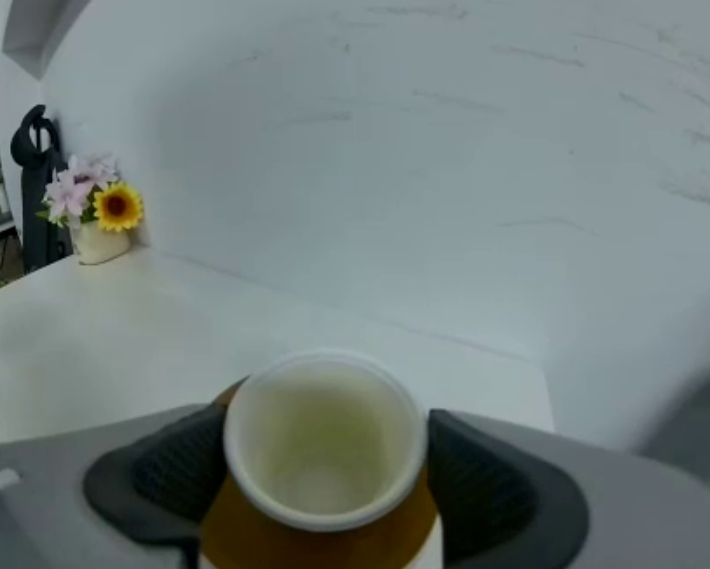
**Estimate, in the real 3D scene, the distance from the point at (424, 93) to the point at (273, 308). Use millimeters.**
254 millimetres

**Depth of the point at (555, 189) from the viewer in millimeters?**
170 millimetres

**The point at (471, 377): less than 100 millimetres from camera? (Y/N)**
N

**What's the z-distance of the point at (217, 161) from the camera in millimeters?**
274 millimetres

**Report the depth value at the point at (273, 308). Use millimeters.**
286 millimetres

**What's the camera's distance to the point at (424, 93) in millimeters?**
176 millimetres

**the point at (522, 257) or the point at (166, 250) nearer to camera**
the point at (522, 257)

